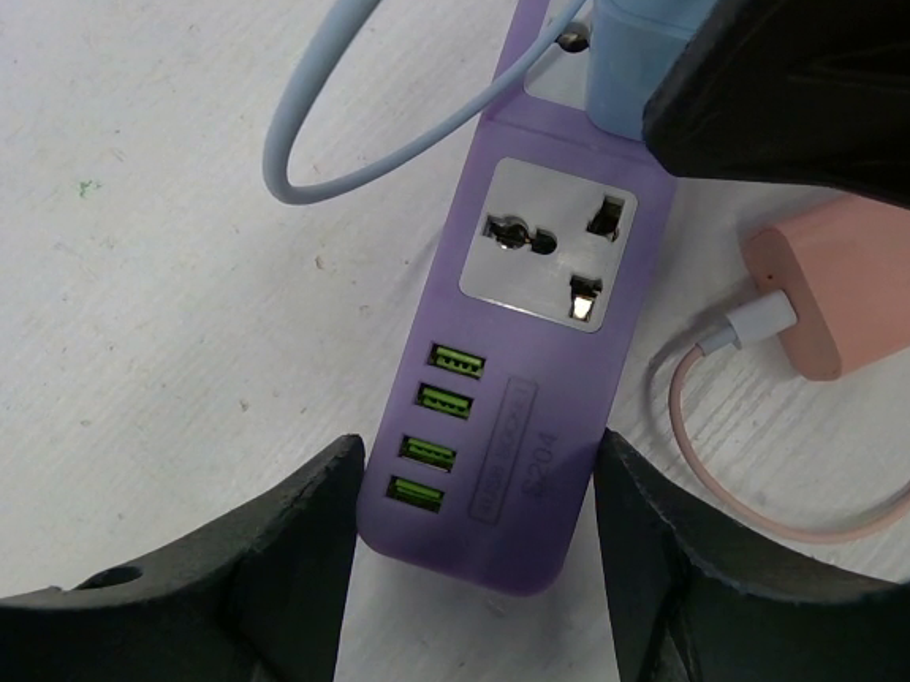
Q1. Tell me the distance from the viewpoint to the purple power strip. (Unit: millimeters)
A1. The depth is 135 mm.

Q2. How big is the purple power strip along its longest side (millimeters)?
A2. 105 mm.

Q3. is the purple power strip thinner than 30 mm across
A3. No.

